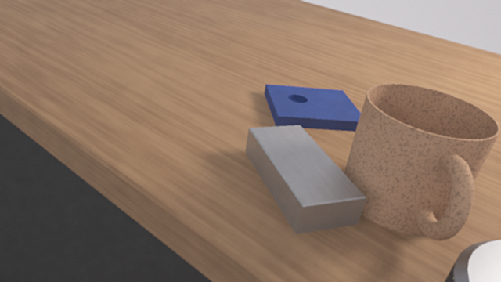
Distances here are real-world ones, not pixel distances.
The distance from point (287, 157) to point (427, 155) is 8 cm.
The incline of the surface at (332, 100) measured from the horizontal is 0°.
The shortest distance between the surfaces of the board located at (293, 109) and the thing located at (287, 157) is 4 cm.
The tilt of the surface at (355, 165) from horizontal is 89°.
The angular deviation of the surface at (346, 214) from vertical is 0°.
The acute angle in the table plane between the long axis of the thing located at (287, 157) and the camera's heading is 24°.
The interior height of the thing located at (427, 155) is 6 cm.
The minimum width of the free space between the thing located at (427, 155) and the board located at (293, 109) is 5 cm.
